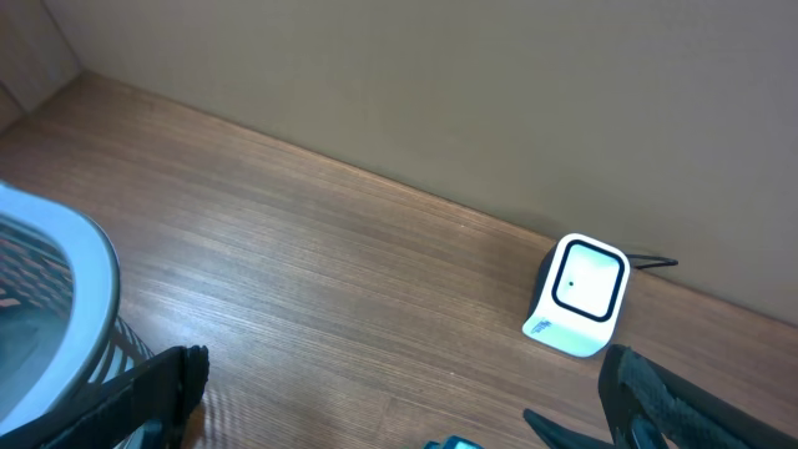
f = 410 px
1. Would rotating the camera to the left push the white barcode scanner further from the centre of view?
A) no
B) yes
B
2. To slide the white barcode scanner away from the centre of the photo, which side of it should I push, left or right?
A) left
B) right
A
